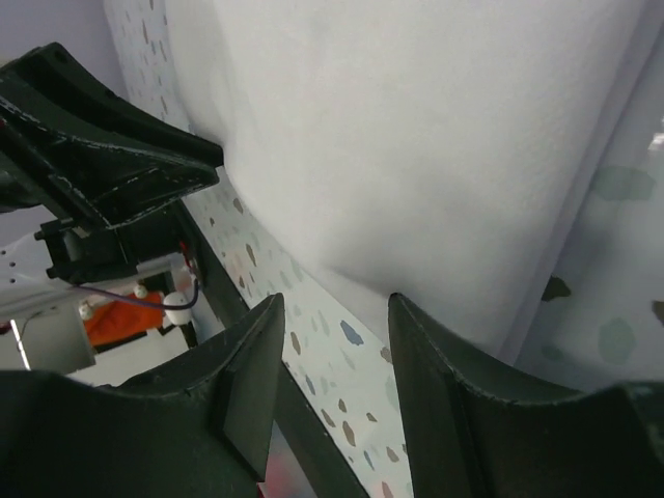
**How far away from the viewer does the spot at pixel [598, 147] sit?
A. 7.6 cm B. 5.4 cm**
A. 7.6 cm

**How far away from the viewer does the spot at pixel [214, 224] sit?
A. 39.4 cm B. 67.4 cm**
A. 39.4 cm

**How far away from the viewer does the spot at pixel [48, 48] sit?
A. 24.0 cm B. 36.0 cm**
A. 24.0 cm

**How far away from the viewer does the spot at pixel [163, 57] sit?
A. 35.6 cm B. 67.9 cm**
A. 35.6 cm

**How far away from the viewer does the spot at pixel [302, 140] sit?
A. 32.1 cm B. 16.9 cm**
B. 16.9 cm

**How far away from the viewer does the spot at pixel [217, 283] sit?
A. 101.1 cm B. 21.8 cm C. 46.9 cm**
C. 46.9 cm

